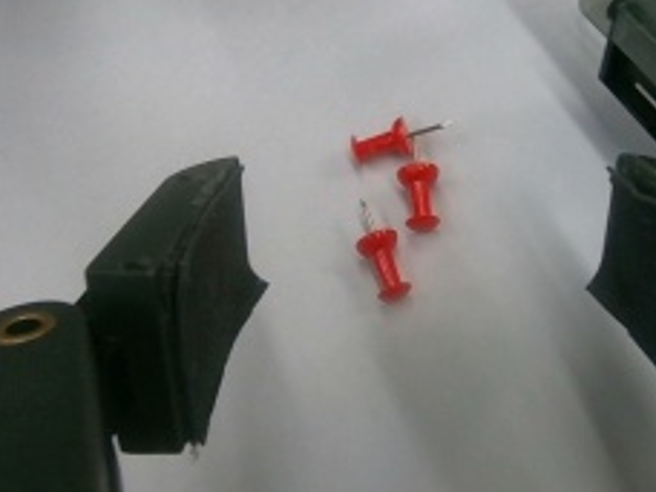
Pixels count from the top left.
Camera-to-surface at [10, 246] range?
0.161 metres
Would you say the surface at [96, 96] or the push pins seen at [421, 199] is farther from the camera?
The surface at [96, 96]
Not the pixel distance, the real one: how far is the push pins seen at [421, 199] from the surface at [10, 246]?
0.103 metres
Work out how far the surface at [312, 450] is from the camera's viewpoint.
0.119 metres
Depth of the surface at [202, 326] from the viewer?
0.082 metres
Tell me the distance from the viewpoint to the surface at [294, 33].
0.168 metres
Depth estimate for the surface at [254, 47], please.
0.169 metres
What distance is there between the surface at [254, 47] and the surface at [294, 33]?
0.012 metres
